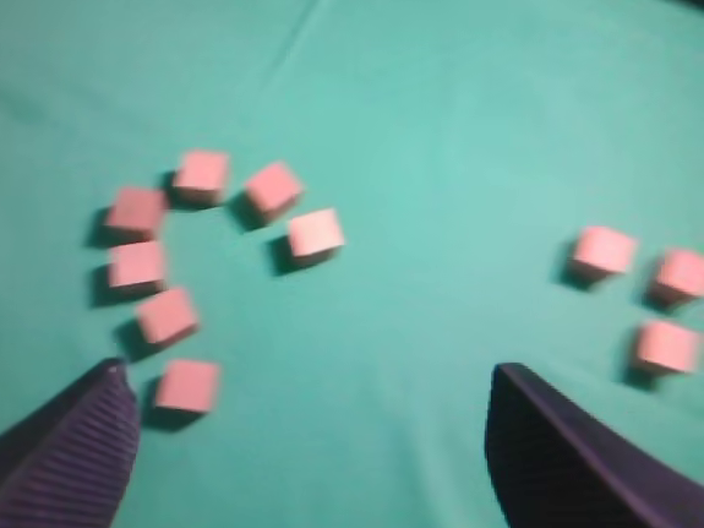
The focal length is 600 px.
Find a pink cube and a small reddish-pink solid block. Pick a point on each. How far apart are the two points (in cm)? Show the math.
Pink cube: pixel (187, 386), depth ≈ 39.2 cm
Small reddish-pink solid block: pixel (667, 349), depth ≈ 41.7 cm
Offset in the image plane ≈ 32.6 cm
Depth offset = 41.7 - 39.2 = 2.5 cm
Distance = √(offset in the image plane² + depth offset²) = √(32.6² + 2.5²) = 32.7 cm
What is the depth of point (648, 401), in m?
0.432
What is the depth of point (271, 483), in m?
0.403
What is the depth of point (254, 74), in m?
0.509
